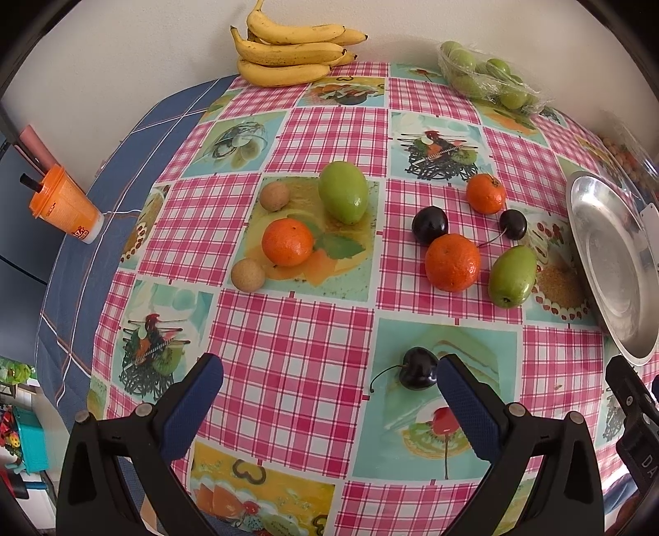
Prompt: Working leftmost-first in the camera view, which should be grasped before the other, the orange tomato-like fruit at (452, 255) or the small round tan fruit at (248, 274)?
Response: The small round tan fruit.

Prompt: If the arm swaps the places of the orange tomato-like fruit at (452, 255) and the small round tan fruit at (248, 274), which way does the small round tan fruit at (248, 274) travel in the image, left or right?
Response: Right.

